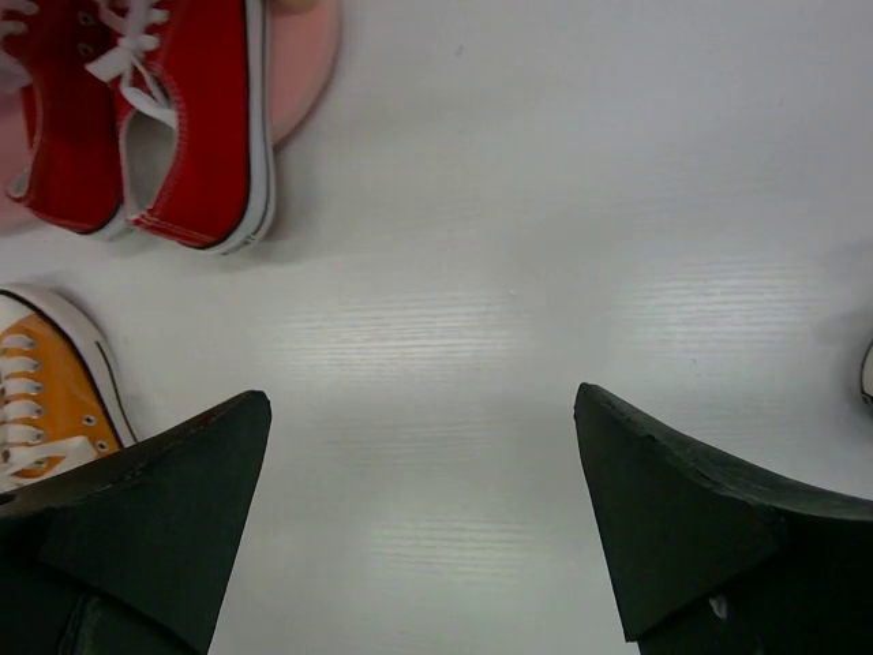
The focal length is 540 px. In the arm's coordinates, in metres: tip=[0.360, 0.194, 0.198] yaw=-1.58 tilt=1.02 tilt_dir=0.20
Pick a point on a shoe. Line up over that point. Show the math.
Shoe: pixel (62, 412)
Going straight down, the gripper lands at: (524, 396)
Error right in the image ≈ -0.273 m
Error up in the image ≈ -0.010 m
Image right, in the arm's axes = (cos(yaw), sin(yaw)) = (cos(-1.58), sin(-1.58)) = (-0.009, -1.000)
Image up, in the arm's axes = (-sin(yaw), cos(yaw)) = (1.000, -0.009)
Move = error right * image right + error up * image up = -0.273 * (-0.009, -1.000) + (-0.010) * (1.000, -0.009) = (-0.008, 0.273) m
Goal = tip + move = (0.360, 0.194) + (-0.008, 0.273) = (0.352, 0.467) m
Distance to move = sqrt((-0.008)^2 + 0.273^2) = 0.273 m
Lined up before moving (within 0.02 m)? 0.273 >= 0.02, so no
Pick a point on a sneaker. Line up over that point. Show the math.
Sneaker: pixel (186, 62)
Going straight down, the gripper lands at: (524, 396)
Error right in the image ≈ -0.150 m
Error up in the image ≈ 0.170 m
Image right, in the arm's axes = (cos(yaw), sin(yaw)) = (cos(-1.58), sin(-1.58)) = (-0.009, -1.000)
Image up, in the arm's axes = (-sin(yaw), cos(yaw)) = (1.000, -0.009)
Move = error right * image right + error up * image up = -0.150 * (-0.009, -1.000) + 0.170 * (1.000, -0.009) = (0.171, 0.148) m
Goal = tip + move = (0.360, 0.194) + (0.171, 0.148) = (0.531, 0.342) m
Distance to move = sqrt(0.171^2 + 0.148^2) = 0.226 m
Lined up before moving (within 0.02 m)? 0.226 >= 0.02, so no
